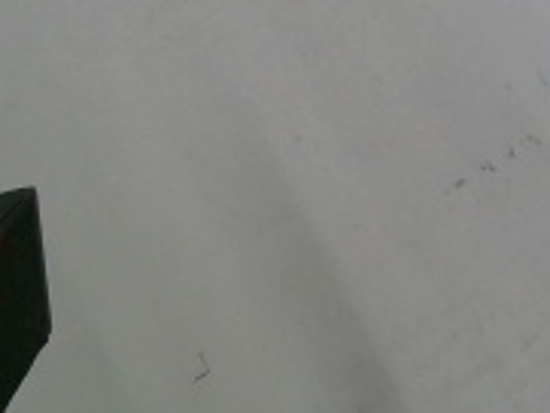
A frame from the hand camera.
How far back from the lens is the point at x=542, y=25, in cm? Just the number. 23
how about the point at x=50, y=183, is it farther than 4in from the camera Yes
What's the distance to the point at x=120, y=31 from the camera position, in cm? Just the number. 23
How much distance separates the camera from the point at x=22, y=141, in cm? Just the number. 23
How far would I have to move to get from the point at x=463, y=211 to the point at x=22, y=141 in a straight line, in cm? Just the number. 15
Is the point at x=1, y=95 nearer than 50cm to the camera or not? Yes
